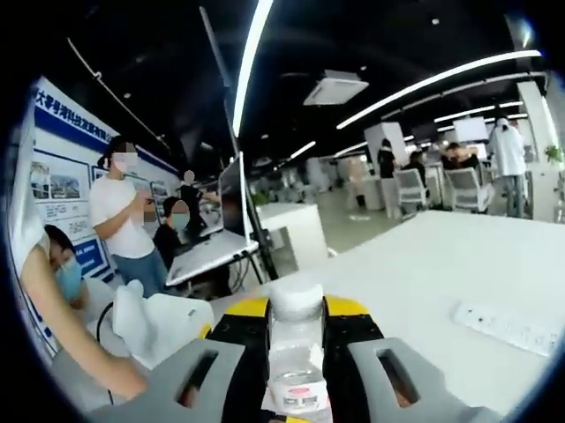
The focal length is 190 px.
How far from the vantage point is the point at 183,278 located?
38.0 centimetres

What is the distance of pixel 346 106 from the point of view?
3.832 meters

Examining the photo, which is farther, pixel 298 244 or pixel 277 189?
pixel 277 189

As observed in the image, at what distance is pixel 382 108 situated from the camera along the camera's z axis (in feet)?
14.333

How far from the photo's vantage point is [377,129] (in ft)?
15.012

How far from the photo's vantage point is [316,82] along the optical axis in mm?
2431

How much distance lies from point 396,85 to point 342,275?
413.2 cm

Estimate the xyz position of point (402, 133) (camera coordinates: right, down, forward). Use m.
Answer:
(3.158, -2.378, 4.389)

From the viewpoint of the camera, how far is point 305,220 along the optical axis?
2.058 m

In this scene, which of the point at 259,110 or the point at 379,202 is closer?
the point at 259,110

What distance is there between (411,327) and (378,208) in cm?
425.8

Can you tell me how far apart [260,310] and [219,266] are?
0.387 metres

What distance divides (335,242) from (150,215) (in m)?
3.239

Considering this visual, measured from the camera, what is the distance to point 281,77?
7.990ft

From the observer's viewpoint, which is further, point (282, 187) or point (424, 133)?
point (282, 187)

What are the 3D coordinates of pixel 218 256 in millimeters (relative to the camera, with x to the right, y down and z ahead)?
(-196, 110, 454)

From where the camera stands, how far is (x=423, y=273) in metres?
0.368
